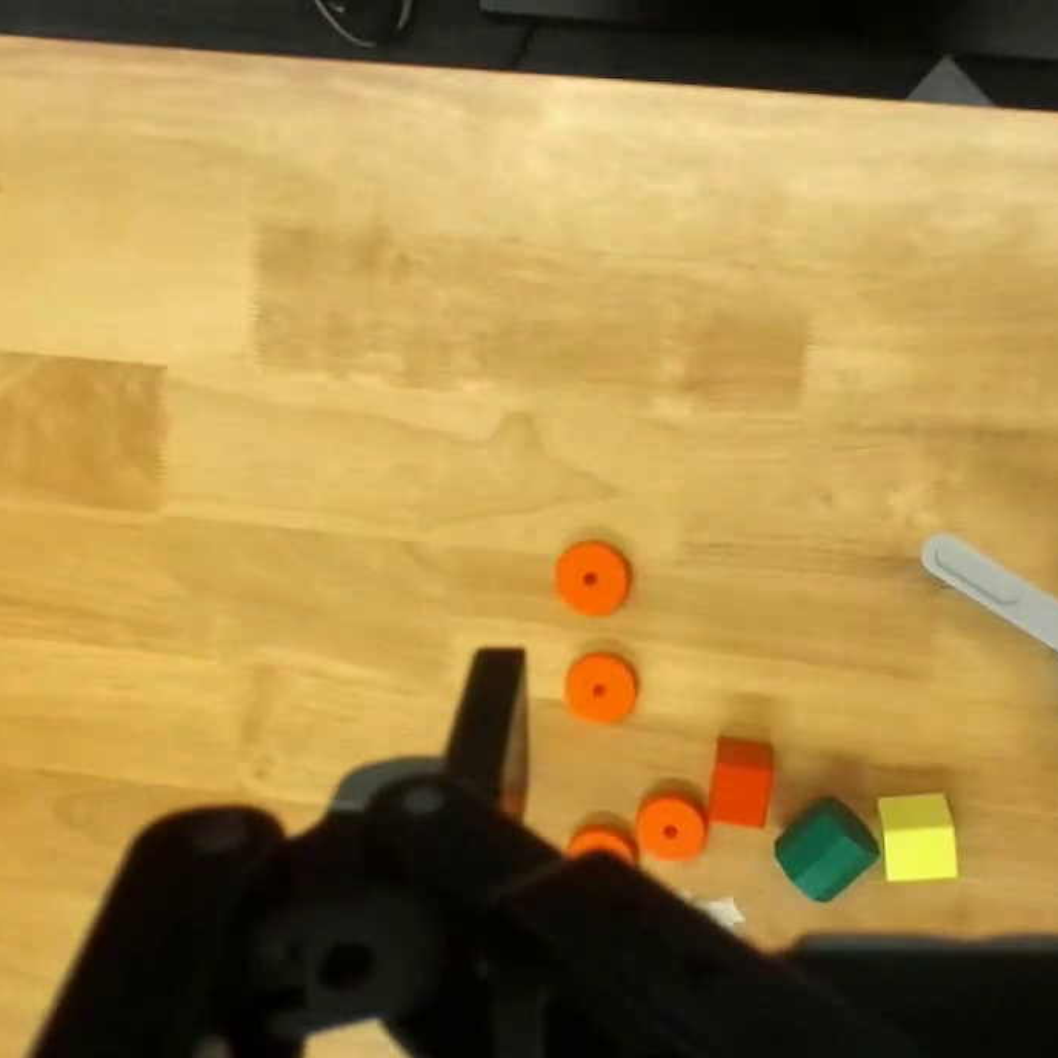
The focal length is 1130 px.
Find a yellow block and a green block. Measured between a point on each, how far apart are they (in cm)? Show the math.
Yellow block: pixel (918, 837), depth ≈ 55.3 cm
Green block: pixel (826, 851), depth ≈ 54.9 cm
Difference in the image plane ≈ 4.6 cm
Depth difference = 55.3 − 54.9 = 0.4 cm
Distance = √(difference in the image plane² + depth difference²) = √(4.6² + 0.4²) = 4.6 cm
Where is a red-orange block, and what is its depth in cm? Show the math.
Position in the image: (741, 783)
Edges: (735, 826), (748, 739)
Size in the image = √((748 − 735)² + (826 − 739)²) = 88 px
Physical size ≈ 4.3 cm
Depth = focal length × physical size ÷ size in the image = 1130 × 4.3 ÷ 88 = 55.2 cm
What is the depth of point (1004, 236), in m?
0.51
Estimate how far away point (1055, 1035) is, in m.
0.09
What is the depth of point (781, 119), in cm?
51.0
